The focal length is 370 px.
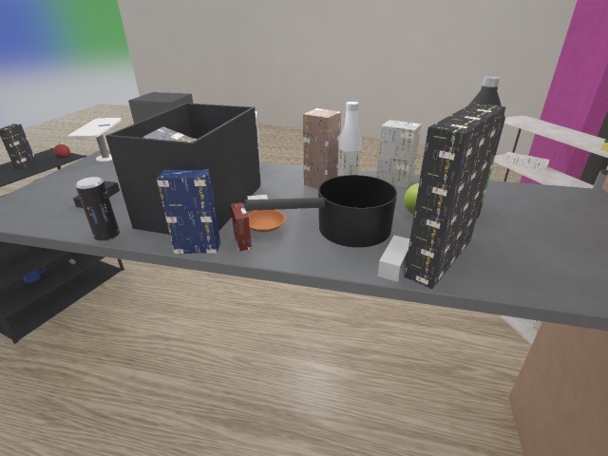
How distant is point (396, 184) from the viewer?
1.044 m

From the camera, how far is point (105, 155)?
123.9 cm

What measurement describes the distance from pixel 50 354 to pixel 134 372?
442mm

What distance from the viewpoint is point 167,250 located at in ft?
2.565

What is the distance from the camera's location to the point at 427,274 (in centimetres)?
65.7

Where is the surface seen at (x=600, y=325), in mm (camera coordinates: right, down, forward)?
(492, 161, 612)

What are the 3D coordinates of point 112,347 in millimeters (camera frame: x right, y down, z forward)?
(-908, 566, 1751)

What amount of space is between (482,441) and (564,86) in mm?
1670

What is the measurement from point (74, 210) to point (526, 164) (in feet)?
5.779

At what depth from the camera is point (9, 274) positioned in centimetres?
176.0

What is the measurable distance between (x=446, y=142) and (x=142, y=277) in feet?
6.802

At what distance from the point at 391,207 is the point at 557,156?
152.0 centimetres

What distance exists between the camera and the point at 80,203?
94.6cm

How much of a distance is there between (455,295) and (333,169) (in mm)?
502

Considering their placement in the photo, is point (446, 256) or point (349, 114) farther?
point (349, 114)

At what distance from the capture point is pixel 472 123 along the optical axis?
0.564 meters

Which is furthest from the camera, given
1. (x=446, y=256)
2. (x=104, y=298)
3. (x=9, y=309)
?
(x=104, y=298)

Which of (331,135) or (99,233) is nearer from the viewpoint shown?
(99,233)

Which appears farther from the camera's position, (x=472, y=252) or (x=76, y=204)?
(x=76, y=204)

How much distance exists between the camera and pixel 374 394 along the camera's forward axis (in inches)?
59.96

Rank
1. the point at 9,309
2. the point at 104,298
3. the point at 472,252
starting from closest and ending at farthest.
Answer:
the point at 472,252 → the point at 9,309 → the point at 104,298

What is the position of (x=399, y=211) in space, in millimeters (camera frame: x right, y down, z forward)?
(237, -41, 918)

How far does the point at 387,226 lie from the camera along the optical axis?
2.573 ft
